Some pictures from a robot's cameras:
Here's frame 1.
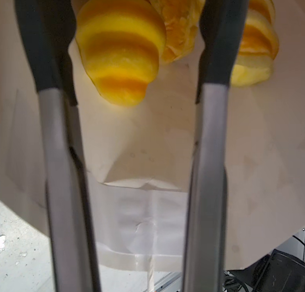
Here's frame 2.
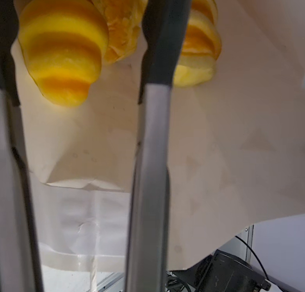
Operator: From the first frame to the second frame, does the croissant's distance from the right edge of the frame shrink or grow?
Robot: grow
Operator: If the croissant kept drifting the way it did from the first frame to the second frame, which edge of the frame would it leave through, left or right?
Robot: left
